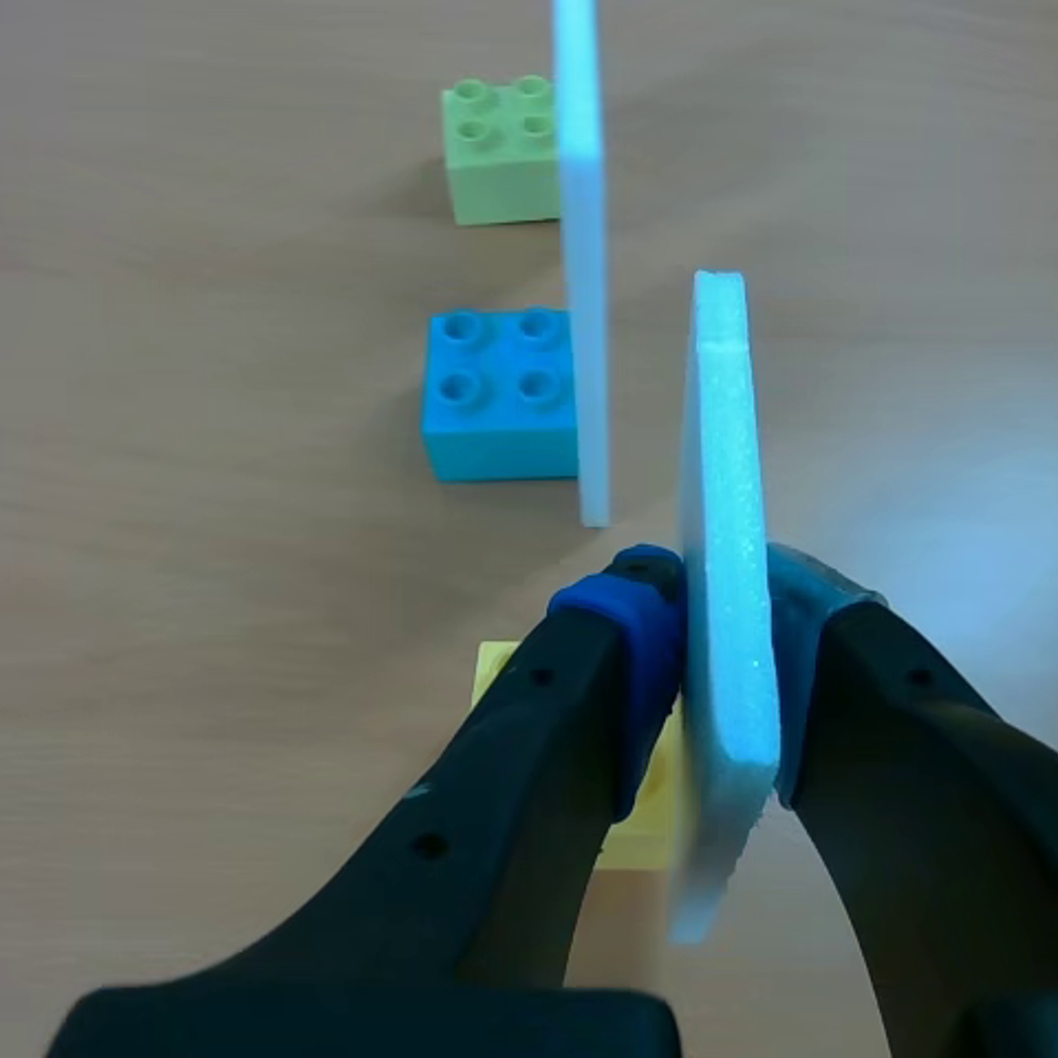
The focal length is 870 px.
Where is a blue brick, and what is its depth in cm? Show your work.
Pixel: (501, 413)
Opposite edges: (494, 314), (500, 480)
Size in pixels = √((500 − 494)² + (480 − 314)²) = 166 px
Physical size ≈ 3.6 cm
Distance = focal length × physical size / size in pixels = 870 × 3.6 / 166 = 18.9 cm
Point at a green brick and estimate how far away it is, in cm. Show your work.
Pixel: (501, 126)
Opposite edges: (496, 87), (505, 221)
Size in pixels = √((505 − 496)² + (221 − 87)²) = 134 px
Physical size ≈ 3.4 cm
Distance = focal length × physical size / size in pixels = 870 × 3.4 / 134 = 22.1 cm
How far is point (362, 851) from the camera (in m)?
0.067
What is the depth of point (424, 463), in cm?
19.3
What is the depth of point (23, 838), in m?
0.151
